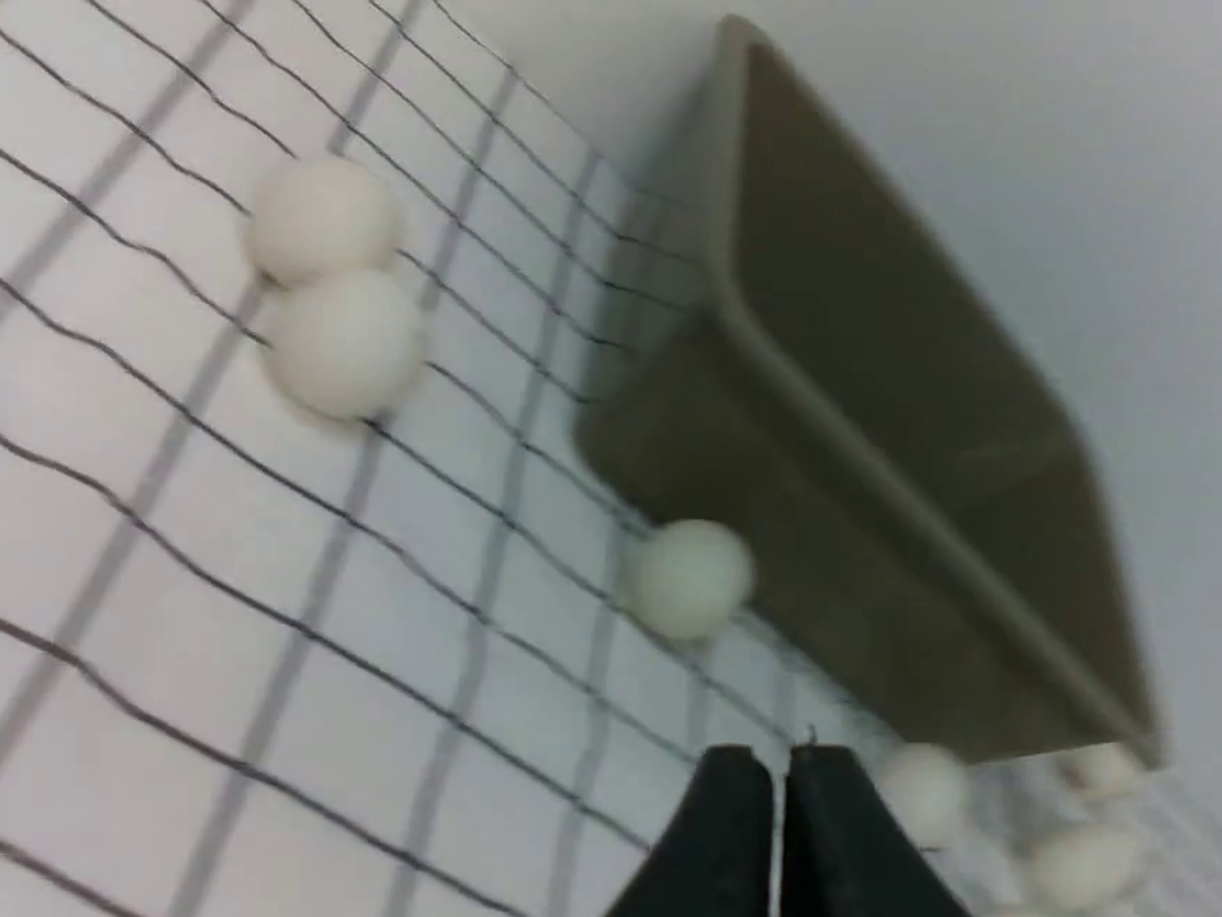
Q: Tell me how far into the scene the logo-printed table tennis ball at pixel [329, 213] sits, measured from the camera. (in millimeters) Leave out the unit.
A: 364
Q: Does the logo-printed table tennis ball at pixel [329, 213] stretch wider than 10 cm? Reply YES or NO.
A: NO
